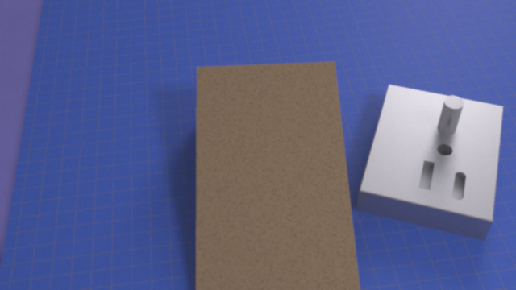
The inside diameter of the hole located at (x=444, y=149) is 10 millimetres.
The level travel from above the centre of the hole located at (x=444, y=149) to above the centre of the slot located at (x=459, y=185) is 30 millimetres.
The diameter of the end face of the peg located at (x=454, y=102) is 12 millimetres.
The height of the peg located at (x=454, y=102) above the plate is 24 millimetres.
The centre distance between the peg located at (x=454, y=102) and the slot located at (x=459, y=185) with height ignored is 48 millimetres.
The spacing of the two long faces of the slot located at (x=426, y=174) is 7 millimetres.
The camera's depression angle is 47°.
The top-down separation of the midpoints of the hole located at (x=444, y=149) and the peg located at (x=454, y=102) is 19 millimetres.
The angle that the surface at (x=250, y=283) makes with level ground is 16°.
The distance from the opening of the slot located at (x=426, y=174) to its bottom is 5 millimetres.
